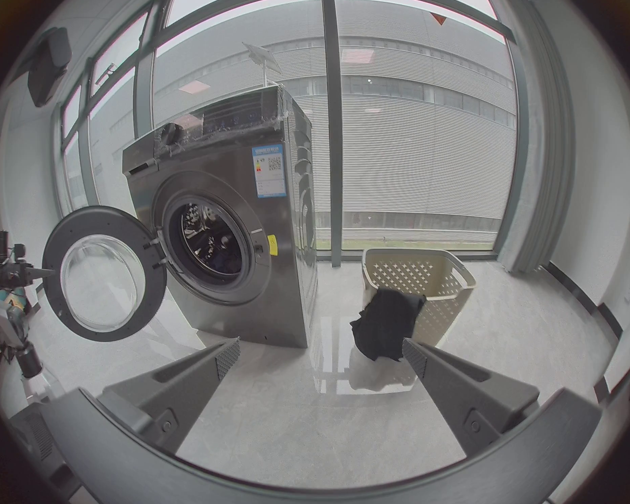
[request] How far into the scene is the spot at x=400, y=403, counting from the camera?
[reply] Somewhere near 17.1 inches.
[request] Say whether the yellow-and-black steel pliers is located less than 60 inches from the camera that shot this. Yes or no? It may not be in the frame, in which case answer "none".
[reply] none
